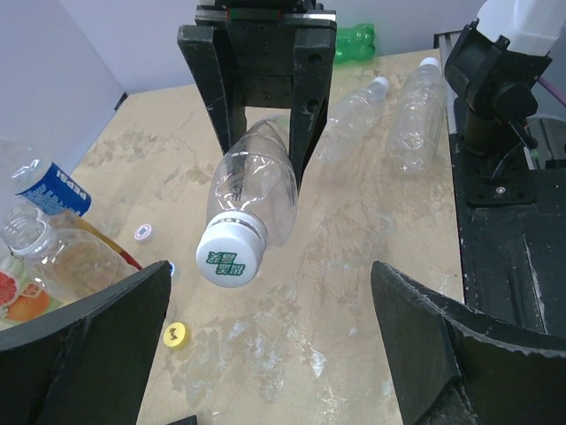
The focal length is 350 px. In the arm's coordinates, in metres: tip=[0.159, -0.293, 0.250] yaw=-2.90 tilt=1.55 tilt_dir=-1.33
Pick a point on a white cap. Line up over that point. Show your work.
White cap: pixel (231, 250)
Spot straight below the gripper: (352, 397)
Offset right in the picture ≈ -0.017 m
Offset up in the picture ≈ 0.011 m
Picture right, in the arm's axes = (cos(yaw), sin(yaw)) = (cos(-2.90), sin(-2.90)) = (-0.971, -0.239)
Picture up, in the arm's axes = (-sin(yaw), cos(yaw)) = (0.239, -0.971)
Move = offset right · picture right + offset up · picture up = -0.017 · (-0.971, -0.239) + 0.011 · (0.239, -0.971) = (0.019, -0.007) m
New position = tip + move = (0.159, -0.293) + (0.019, -0.007) = (0.178, -0.300) m
Distance to move = √(0.019² + (-0.007)²) = 0.02025 m
Already lined up (within 0.02 m)? 0.02025 ≥ 0.02, so no
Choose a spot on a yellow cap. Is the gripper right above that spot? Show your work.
Yellow cap: pixel (178, 334)
Spot straight below the gripper: (352, 397)
Offset right in the picture ≈ -0.190 m
Offset up in the picture ≈ 0.077 m
Picture right, in the arm's axes = (cos(yaw), sin(yaw)) = (cos(-2.90), sin(-2.90)) = (-0.971, -0.239)
Picture up, in the arm's axes = (-sin(yaw), cos(yaw)) = (0.239, -0.971)
Move = offset right · picture right + offset up · picture up = -0.190 · (-0.971, -0.239) + 0.077 · (0.239, -0.971) = (0.203, -0.029) m
New position = tip + move = (0.159, -0.293) + (0.203, -0.029) = (0.362, -0.322) m
Distance to move = √(0.203² + (-0.029)²) = 0.205 m
Lined up (within 0.02 m)? 0.205 ≥ 0.02, so no
